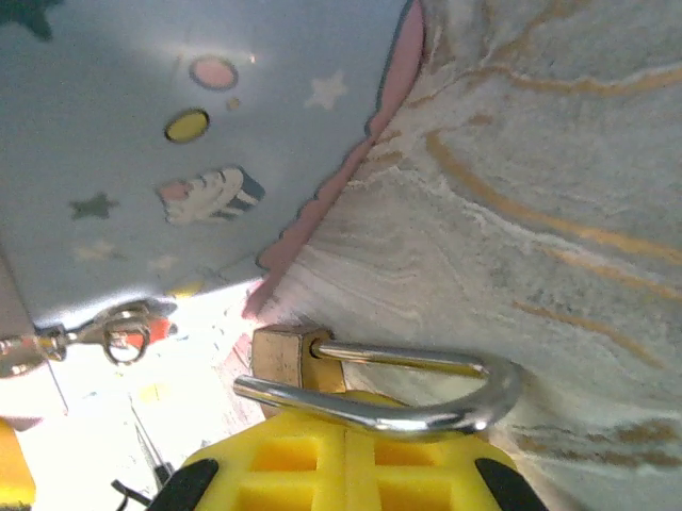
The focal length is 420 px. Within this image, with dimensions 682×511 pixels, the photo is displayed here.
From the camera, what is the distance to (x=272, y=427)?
0.07 m

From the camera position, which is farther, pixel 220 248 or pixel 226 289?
pixel 226 289

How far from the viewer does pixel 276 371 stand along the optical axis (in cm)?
10.6

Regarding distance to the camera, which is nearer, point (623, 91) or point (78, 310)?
point (623, 91)

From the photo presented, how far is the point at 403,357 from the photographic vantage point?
0.258 ft

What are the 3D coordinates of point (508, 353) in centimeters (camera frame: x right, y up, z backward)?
(2.5, -1.5, -6.3)

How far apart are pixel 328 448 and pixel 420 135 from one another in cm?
5.3

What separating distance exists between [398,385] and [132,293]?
6.0 centimetres

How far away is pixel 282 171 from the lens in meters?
0.08

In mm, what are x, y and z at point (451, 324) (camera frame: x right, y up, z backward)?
(19, -12, -71)

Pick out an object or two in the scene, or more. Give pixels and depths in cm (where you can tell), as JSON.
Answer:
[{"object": "padlock", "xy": [279, 356], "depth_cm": 10.5}, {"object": "small metal ring", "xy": [125, 339]}]

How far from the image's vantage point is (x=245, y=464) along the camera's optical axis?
0.06m

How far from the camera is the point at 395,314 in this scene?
0.08 metres

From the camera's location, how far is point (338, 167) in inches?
3.21

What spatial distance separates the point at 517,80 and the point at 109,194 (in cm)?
6.1

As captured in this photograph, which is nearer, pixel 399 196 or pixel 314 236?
pixel 399 196

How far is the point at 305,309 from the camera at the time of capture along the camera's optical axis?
4.48 inches

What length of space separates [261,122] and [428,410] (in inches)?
2.01
